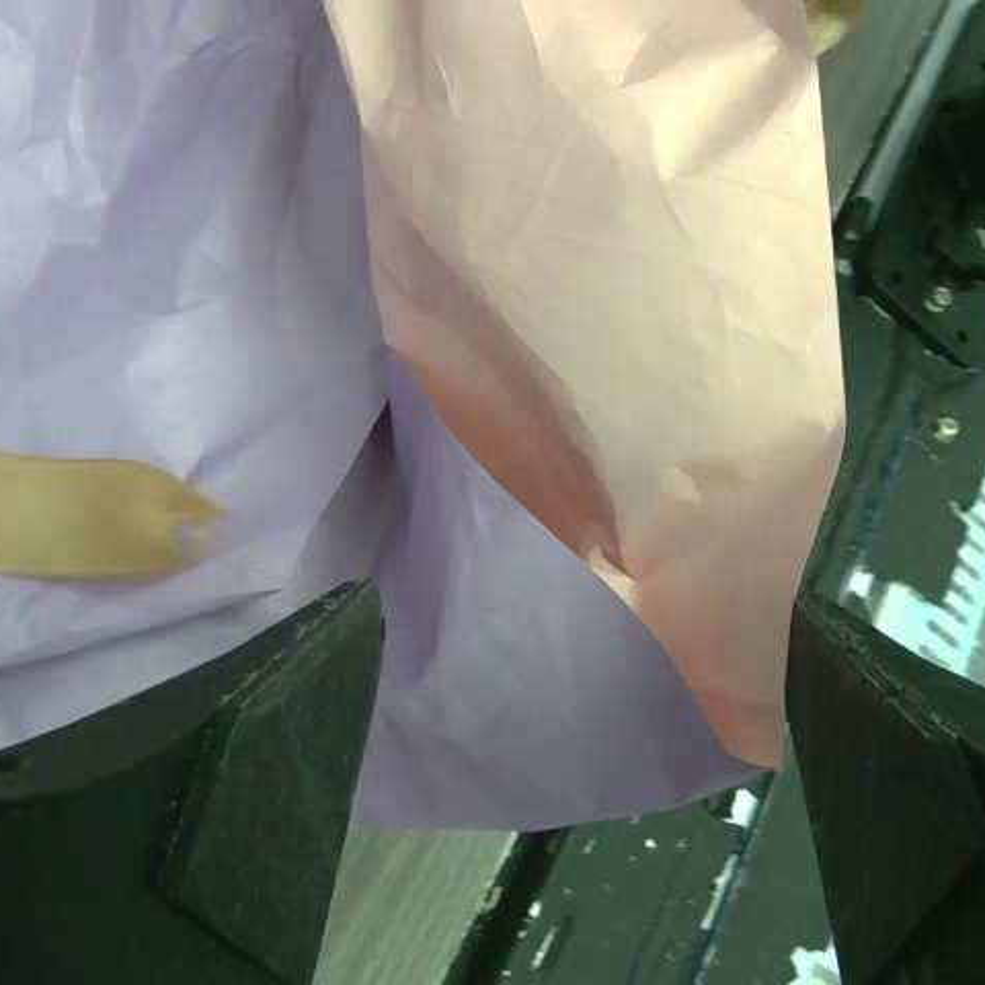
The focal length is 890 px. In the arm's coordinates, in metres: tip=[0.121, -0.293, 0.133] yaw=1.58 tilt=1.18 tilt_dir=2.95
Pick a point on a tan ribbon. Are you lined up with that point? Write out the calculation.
Tan ribbon: at (9, 514)
Going straight down, the gripper lands at: (399, 655)
Error right in the picture ~ -0.094 m
Error up in the picture ~ 0.023 m
Picture right, in the arm's axes = (cos(yaw), sin(yaw)) = (cos(1.58), sin(1.58)) = (-0.009, 1.000)
Picture up, in the arm's axes = (-sin(yaw), cos(yaw)) = (-1.000, -0.009)
Move = error right * picture right + error up * picture up = -0.094 * (-0.009, 1.000) + 0.023 * (-1.000, -0.009) = (-0.022, -0.094) m
New position = tip + move = (0.121, -0.293) + (-0.022, -0.094) = (0.099, -0.387) m
Distance to move = sqrt((-0.022)**2 + (-0.094)**2) = 0.097 m
Lined up (within 0.02 m)? 0.097 >= 0.02, so no
